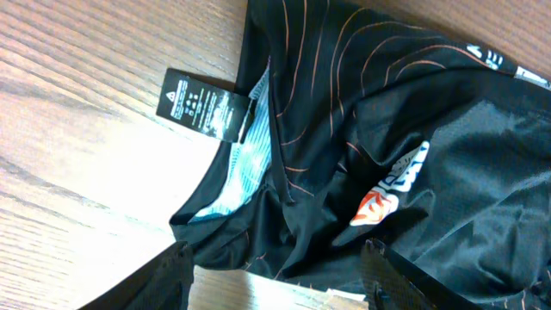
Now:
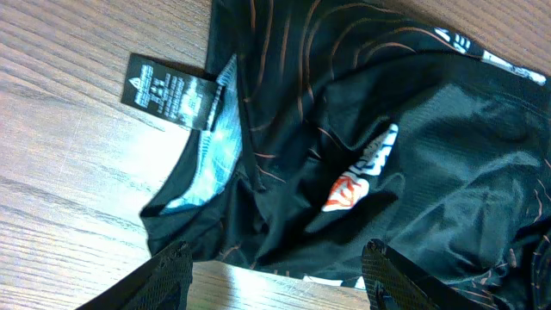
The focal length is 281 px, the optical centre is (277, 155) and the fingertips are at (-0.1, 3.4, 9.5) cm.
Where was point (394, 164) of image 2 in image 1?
[424, 181]
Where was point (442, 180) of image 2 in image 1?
[472, 197]
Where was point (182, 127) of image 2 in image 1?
[213, 139]
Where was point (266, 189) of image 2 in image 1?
[295, 202]
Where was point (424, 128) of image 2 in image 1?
[454, 145]
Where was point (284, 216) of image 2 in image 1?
[311, 229]
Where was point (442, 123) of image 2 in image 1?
[473, 140]
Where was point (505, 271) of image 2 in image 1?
[542, 293]
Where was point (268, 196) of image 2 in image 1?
[296, 209]
